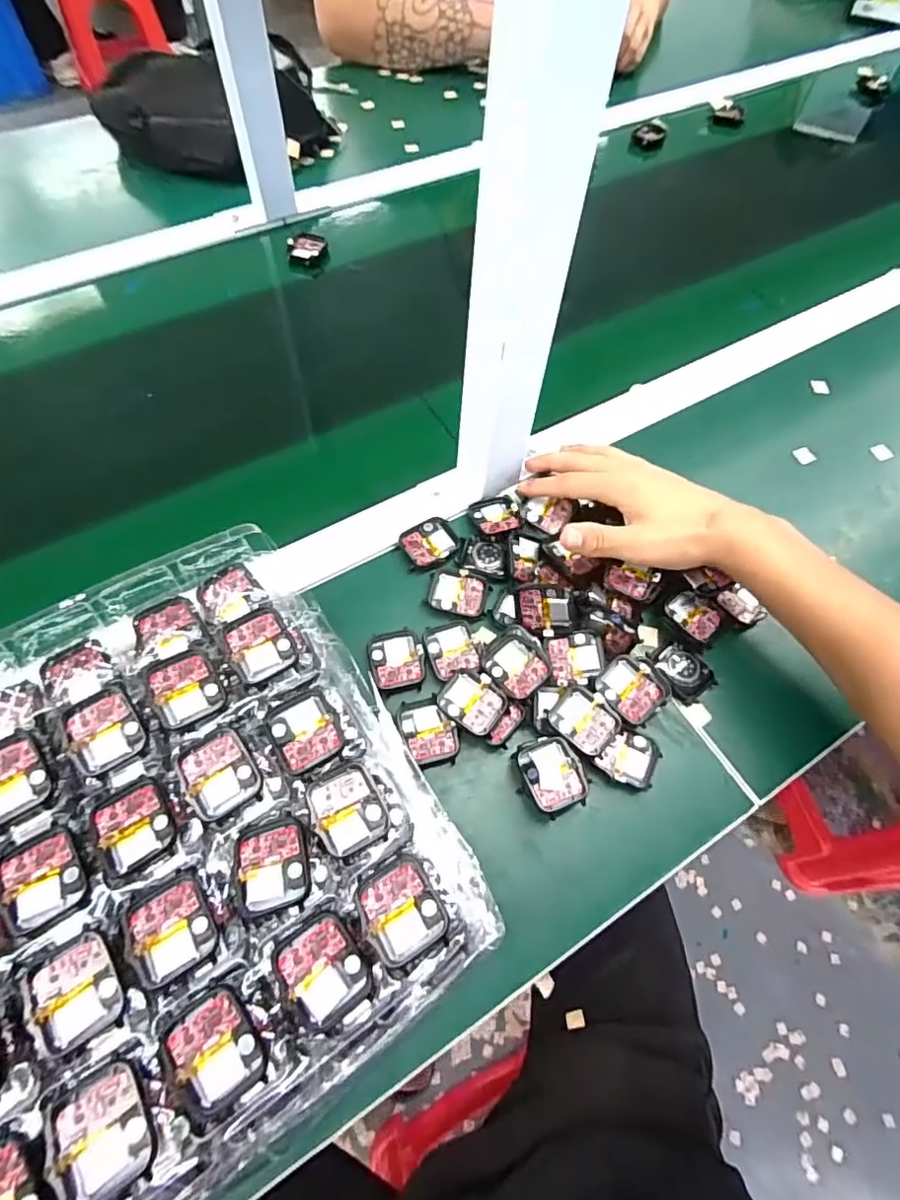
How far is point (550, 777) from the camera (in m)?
0.365
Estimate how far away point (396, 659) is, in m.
0.409
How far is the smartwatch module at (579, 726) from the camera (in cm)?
38.7
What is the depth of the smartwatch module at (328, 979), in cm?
27.3
